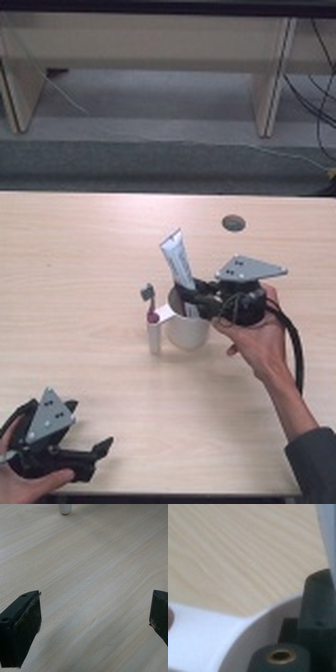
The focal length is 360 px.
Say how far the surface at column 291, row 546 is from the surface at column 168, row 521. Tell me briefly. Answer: Somewhere around 13.1 cm.
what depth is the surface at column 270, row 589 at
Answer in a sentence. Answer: Its depth is about 27.0 cm.
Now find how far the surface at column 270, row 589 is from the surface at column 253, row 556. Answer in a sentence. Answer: It comes to 4.4 cm.
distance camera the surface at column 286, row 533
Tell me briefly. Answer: Roughly 31.8 cm from the viewpoint.
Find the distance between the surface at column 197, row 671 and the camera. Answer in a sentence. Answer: It's roughly 10.6 cm from the lens.
